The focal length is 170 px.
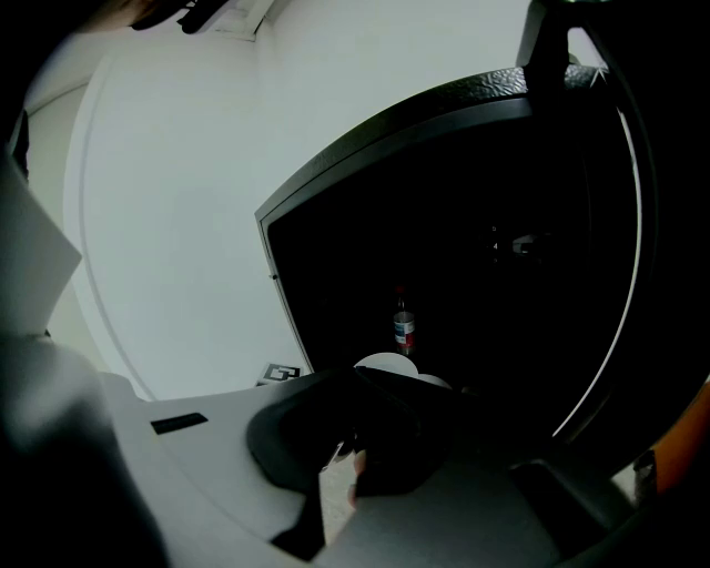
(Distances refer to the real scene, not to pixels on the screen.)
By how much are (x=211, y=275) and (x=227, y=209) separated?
279mm

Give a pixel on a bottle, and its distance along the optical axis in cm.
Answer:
(405, 327), 43.8 cm

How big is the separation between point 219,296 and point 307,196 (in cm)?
66.1

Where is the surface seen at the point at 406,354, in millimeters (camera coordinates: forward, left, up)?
(466, -150, -206)

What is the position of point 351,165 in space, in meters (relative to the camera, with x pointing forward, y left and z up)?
(0.106, 0.003, 0.087)

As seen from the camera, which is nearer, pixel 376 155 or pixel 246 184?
pixel 376 155

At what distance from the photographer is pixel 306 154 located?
0.545 meters

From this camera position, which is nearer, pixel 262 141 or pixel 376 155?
pixel 376 155

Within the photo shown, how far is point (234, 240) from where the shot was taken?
58.8 centimetres

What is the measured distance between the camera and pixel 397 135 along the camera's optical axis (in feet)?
0.260

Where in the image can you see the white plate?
[387,363]

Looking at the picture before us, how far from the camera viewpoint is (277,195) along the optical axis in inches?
7.00

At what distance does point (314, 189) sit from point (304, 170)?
0.079 feet

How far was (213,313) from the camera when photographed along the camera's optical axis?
21.40 inches

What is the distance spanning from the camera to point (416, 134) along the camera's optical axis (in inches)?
2.87

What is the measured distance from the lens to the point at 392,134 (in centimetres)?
8.1

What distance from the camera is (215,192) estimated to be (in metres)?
0.510

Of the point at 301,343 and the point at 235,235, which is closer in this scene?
the point at 301,343

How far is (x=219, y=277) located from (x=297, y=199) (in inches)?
24.84
